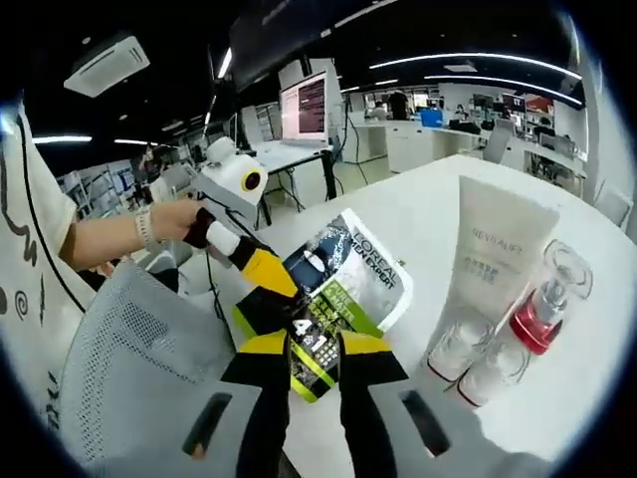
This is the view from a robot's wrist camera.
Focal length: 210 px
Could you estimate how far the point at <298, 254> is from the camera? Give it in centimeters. around 18.7 centimeters
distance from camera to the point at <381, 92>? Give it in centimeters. around 408.8 centimeters
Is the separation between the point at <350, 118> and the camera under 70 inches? no
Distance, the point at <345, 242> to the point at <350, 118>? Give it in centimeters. around 355.4 centimeters
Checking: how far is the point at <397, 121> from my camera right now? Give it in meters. around 2.935 meters
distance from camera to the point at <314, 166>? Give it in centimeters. around 203.6 centimeters
